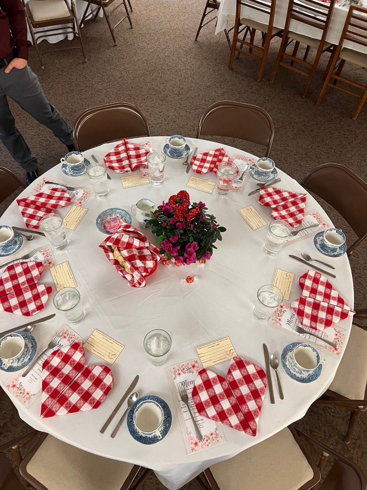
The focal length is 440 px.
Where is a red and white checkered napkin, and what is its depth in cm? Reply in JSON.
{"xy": [232, 395], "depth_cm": 136.9}
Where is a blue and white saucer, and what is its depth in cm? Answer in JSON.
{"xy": [164, 423], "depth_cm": 131.1}
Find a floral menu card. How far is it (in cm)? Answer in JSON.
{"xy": [183, 415], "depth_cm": 134.1}
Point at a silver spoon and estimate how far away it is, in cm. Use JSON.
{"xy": [129, 404], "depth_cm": 134.2}
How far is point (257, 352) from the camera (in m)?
1.46
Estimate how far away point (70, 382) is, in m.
1.36
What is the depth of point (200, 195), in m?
1.90
